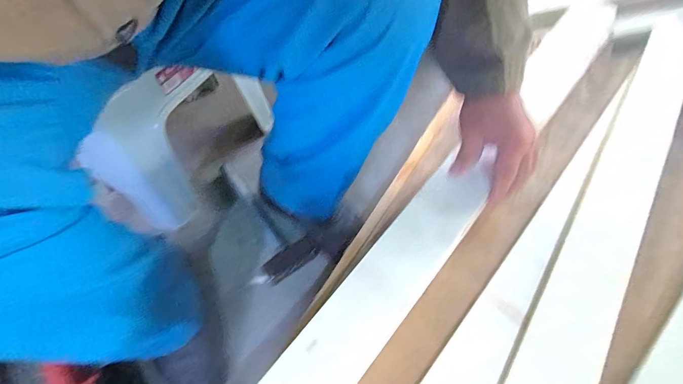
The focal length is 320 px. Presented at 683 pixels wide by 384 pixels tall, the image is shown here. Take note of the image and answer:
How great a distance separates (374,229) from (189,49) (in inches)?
12.19

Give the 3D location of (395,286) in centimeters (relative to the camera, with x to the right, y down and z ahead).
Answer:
(6.0, 10.5, 36.0)

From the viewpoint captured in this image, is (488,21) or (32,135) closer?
(32,135)

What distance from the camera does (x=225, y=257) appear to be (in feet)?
2.021

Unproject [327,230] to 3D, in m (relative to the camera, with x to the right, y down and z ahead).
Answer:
(-0.026, 0.071, 0.598)

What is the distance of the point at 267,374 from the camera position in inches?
12.63

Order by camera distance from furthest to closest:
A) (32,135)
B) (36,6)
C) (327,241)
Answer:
(327,241)
(32,135)
(36,6)

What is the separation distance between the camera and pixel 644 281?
0.432m

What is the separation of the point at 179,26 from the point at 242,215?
15.42 inches

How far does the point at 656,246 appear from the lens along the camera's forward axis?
0.438m

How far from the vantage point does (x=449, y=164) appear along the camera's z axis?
0.416 m

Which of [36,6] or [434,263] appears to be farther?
[434,263]

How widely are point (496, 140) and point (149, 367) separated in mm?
609

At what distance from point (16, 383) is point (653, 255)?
0.954 m

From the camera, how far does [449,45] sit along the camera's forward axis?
14.68 inches

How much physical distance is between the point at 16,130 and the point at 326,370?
32.6cm

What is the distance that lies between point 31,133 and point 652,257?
0.702m

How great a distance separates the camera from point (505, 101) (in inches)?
14.45

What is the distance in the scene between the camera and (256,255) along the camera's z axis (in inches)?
23.87

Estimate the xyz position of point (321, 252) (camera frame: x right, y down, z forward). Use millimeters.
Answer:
(-36, 110, 591)

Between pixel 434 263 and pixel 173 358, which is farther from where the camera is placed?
pixel 173 358

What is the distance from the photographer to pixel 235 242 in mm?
630

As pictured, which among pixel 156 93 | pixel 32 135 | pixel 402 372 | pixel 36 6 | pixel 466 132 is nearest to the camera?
pixel 36 6
